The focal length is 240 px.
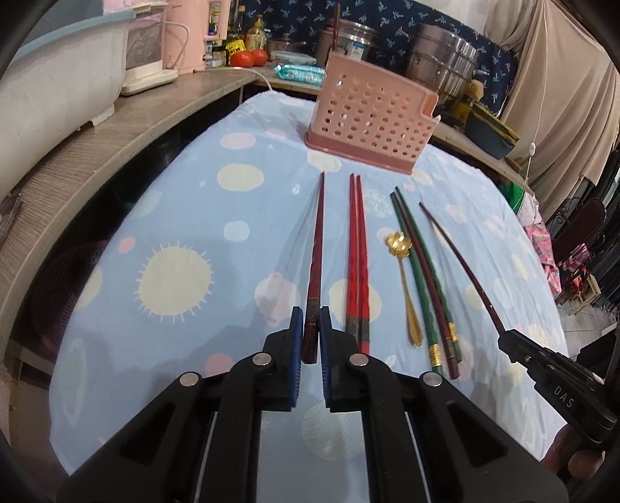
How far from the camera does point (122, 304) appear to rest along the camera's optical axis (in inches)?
5.40

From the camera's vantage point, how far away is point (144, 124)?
0.220 m

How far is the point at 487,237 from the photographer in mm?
307

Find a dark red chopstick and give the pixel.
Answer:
(316, 247)

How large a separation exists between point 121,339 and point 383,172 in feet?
1.211

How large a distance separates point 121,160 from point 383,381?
29.0 cm

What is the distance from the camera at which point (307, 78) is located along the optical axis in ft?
1.832

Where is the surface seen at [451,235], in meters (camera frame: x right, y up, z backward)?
(0.188, 0.020, -0.279)

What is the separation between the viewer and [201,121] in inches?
14.84

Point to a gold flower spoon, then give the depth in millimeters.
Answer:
(405,286), 211 millimeters

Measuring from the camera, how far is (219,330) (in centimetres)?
14.9

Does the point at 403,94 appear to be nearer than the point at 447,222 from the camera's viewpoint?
Yes

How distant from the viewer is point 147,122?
225mm

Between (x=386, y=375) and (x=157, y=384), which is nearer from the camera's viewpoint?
(x=386, y=375)

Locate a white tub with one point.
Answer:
(50, 85)

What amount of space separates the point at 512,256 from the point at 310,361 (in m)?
0.395

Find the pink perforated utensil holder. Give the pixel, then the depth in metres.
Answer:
(367, 116), 0.282 metres

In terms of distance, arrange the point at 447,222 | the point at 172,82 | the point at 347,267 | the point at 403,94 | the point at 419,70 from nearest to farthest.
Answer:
the point at 347,267 < the point at 403,94 < the point at 447,222 < the point at 172,82 < the point at 419,70

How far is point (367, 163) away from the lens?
33.6 centimetres

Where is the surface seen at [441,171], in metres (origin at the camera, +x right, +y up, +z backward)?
(0.265, 0.162, -0.413)

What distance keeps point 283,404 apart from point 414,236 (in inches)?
9.33
